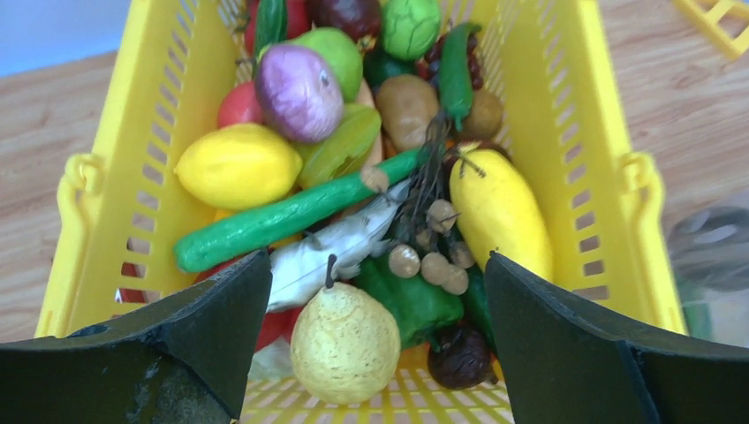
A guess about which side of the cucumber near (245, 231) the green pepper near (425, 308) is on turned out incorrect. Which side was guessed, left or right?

left

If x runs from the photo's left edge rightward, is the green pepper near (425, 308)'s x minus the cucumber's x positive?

yes

